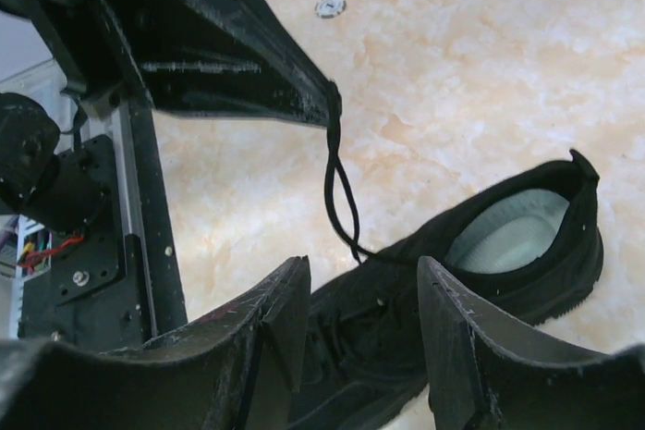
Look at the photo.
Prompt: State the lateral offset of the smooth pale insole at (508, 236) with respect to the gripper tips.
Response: 9.6 centimeters right or so.

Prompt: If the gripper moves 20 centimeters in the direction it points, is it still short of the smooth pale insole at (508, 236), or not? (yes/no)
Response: no

